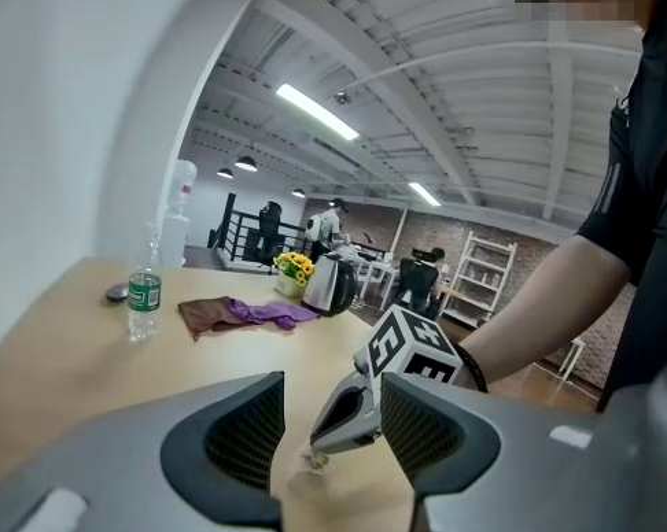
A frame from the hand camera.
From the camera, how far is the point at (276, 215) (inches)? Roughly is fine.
102 in.
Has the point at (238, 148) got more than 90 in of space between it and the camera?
Yes.
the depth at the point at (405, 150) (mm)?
3582 mm.
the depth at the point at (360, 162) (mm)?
4213 mm.
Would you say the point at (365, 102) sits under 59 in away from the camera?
No.
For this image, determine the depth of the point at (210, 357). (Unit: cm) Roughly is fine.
35 cm.
